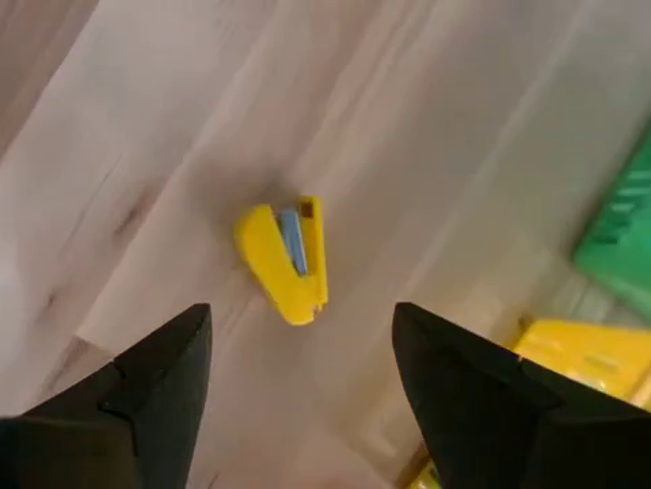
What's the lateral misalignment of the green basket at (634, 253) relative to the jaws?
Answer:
11.2 centimetres to the right
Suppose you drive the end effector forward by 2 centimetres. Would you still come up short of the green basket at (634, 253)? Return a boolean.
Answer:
True
